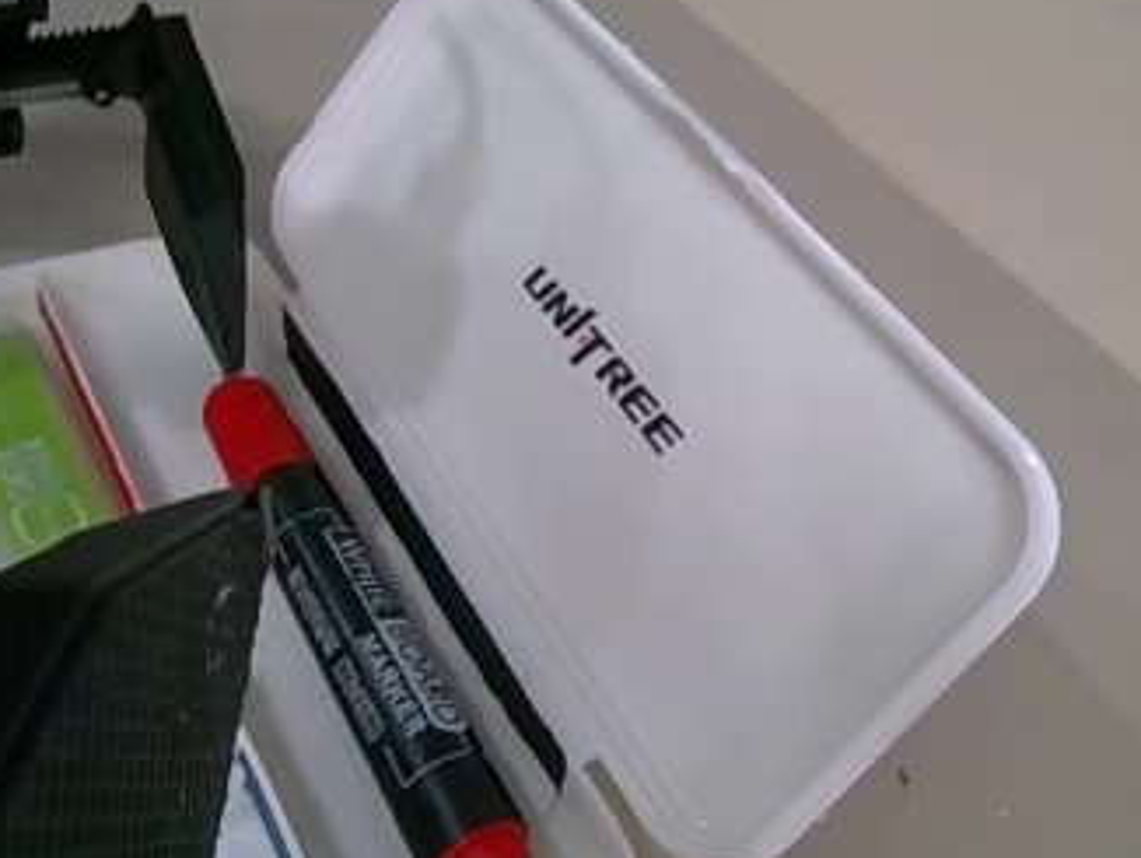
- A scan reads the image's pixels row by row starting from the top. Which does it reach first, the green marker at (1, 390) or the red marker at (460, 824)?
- The green marker
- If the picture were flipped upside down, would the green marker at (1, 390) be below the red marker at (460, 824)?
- Yes
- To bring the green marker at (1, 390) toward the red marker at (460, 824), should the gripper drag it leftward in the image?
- No
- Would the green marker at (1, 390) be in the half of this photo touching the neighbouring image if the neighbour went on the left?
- Yes
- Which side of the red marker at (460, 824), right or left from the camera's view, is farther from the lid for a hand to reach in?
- Left
